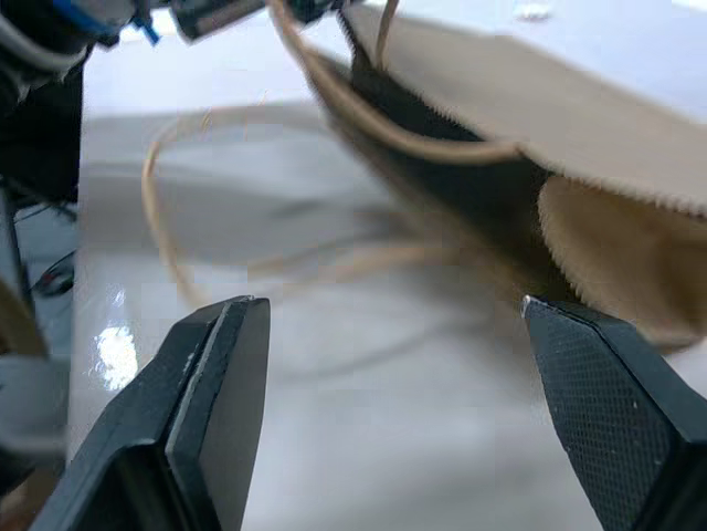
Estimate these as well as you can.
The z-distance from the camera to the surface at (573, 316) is 3.3 inches.
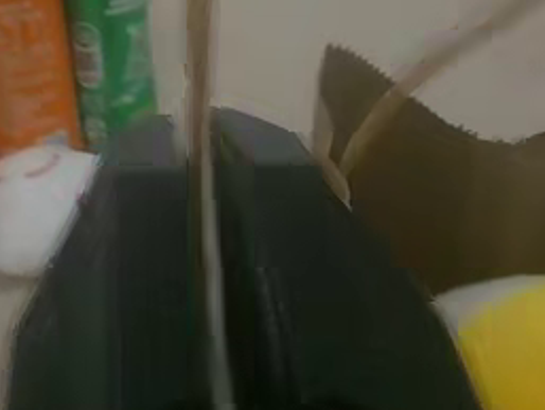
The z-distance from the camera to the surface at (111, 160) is 3.0 inches.
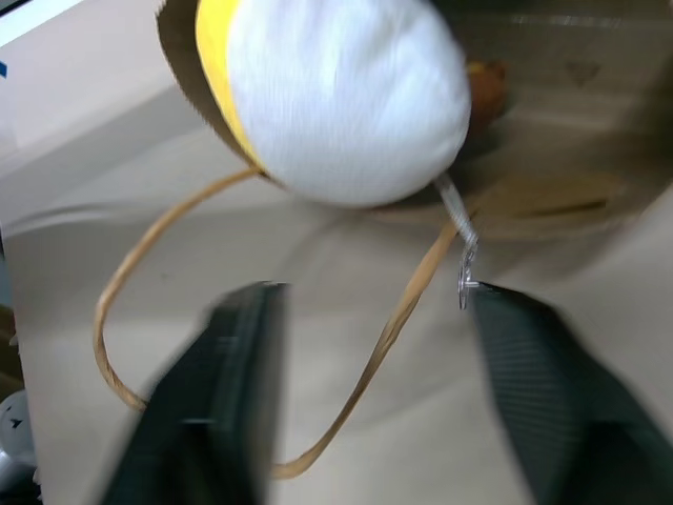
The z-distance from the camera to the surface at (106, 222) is 9.5 inches.
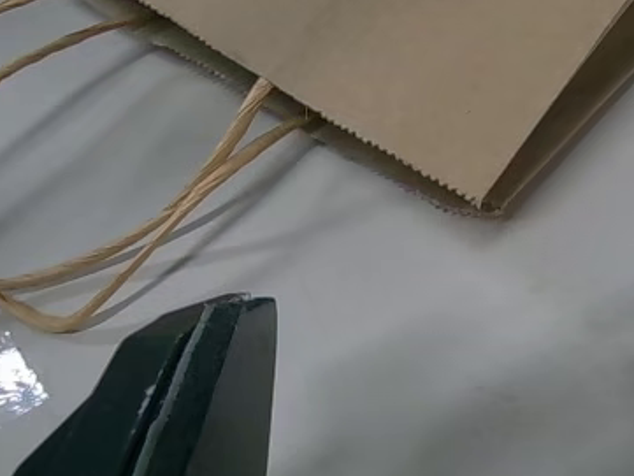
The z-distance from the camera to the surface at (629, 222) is 5.5 inches.
